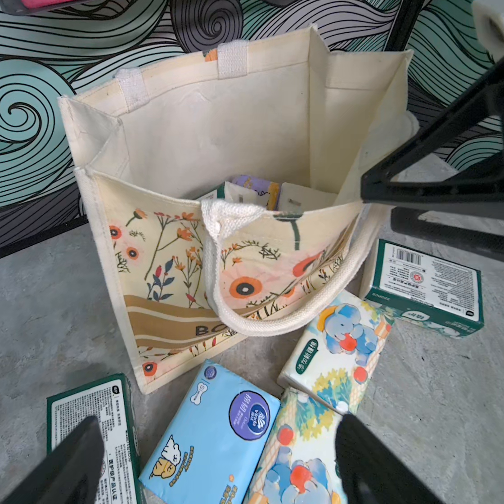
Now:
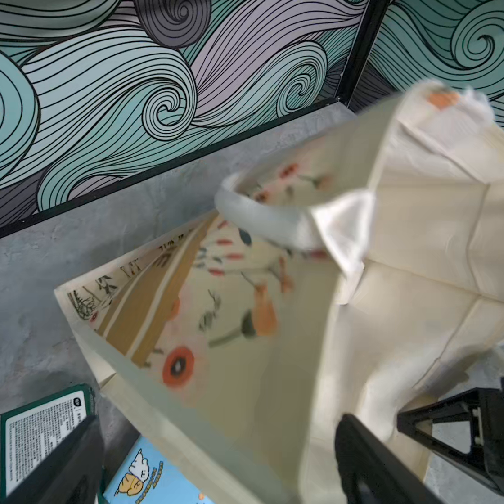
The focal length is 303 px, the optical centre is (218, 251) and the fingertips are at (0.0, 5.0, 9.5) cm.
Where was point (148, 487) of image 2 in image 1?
[180, 470]
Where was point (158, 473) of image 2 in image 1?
[189, 457]
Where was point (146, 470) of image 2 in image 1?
[178, 454]
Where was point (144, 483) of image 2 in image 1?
[176, 467]
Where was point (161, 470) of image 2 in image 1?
[192, 454]
